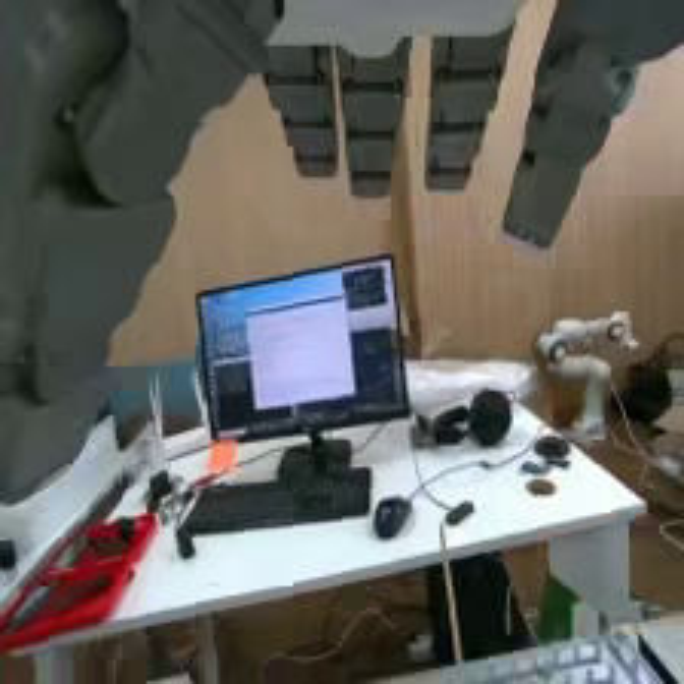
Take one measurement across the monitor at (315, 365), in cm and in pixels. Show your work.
Real span: about 53.0 cm
Endpoints: (207, 376), (401, 357)
Span in the image = sqrt((401 - 207)^2 + (376 - 357)^2) = 195 px
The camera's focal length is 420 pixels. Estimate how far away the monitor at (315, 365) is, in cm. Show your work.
Depth = focal length * real span / span in the image = 420 * 53.0 / 195 = 114.2 cm
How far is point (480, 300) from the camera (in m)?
2.656
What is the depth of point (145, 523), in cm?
97.6
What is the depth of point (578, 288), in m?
2.826
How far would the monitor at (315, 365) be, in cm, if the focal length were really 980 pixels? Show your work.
Depth = focal length * real span / span in the image = 980 * 53.0 / 195 = 266.4 cm
